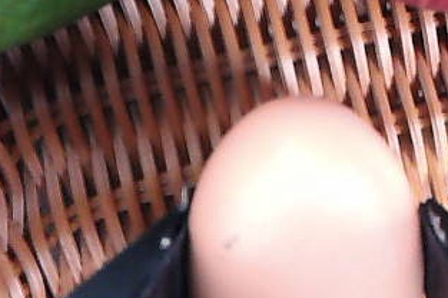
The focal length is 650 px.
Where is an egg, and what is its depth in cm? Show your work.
Location: (304, 232)
Edges: (191, 254), (421, 254)
Apparent size = 421 − 191 = 230 px
Real size ≈ 3.8 cm
Depth = focal length × real size ÷ apparent size = 650 × 3.8 ÷ 230 = 10.7 cm
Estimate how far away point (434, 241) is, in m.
0.107
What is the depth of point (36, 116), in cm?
13.9
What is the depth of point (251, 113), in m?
0.115
